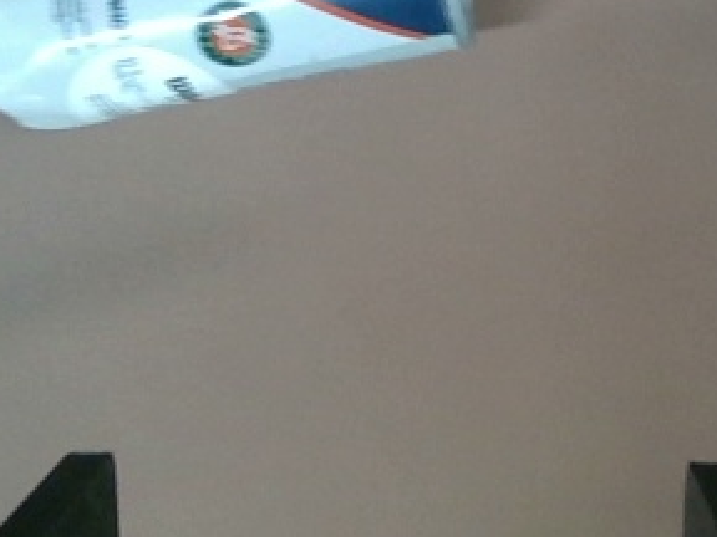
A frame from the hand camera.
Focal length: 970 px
<question>Which one is less deep in the scene, the can located at x=215, y=11 or the spot at x=75, y=137?</question>
<answer>can located at x=215, y=11</answer>
<question>distance camera the spot at x=588, y=386
Use centimeters.</question>
<answer>53.5</answer>
<question>Compute the depth difference, the spot at x=292, y=391 minus the spot at x=153, y=78. Use centimeters.</question>
<answer>14.8</answer>
